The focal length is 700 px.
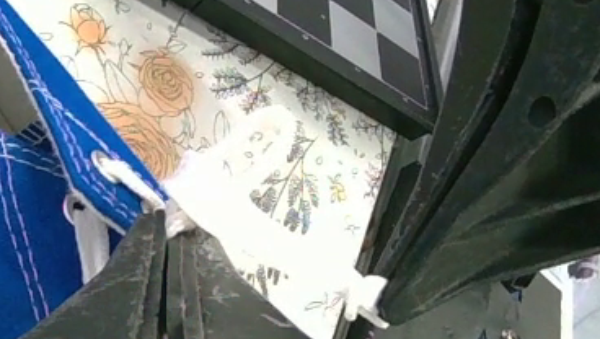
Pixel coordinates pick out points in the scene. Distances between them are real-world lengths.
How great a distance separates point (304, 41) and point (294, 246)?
0.327 feet

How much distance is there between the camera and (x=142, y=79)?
0.275 m

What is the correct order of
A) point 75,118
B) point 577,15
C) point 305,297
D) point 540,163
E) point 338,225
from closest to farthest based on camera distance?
point 75,118
point 577,15
point 540,163
point 305,297
point 338,225

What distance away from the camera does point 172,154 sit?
0.882 ft

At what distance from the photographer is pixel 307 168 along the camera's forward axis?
323mm

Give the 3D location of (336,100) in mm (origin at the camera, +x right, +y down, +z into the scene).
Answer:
(17, -35, 362)

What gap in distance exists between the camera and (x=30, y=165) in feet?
0.503

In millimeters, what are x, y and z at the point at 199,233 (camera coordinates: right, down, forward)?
(-19, 12, 129)

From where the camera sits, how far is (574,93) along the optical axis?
0.193 metres

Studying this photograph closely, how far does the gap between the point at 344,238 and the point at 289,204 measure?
33 millimetres

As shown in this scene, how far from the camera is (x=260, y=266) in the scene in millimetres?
272

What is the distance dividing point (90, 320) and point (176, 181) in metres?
0.163

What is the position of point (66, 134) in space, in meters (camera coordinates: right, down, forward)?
(-0.053, -0.008, 0.153)

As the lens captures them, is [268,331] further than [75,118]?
No

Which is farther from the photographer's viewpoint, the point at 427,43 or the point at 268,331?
the point at 427,43

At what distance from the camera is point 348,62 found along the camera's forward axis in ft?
1.148

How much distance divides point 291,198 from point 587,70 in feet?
0.473

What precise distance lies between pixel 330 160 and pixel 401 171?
0.178ft

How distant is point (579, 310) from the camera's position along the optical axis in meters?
0.435

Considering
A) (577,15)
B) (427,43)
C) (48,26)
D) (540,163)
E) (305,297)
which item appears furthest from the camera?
(427,43)

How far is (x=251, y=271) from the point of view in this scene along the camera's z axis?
0.886 ft

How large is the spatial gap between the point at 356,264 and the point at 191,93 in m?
0.104

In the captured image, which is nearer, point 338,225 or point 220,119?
point 220,119
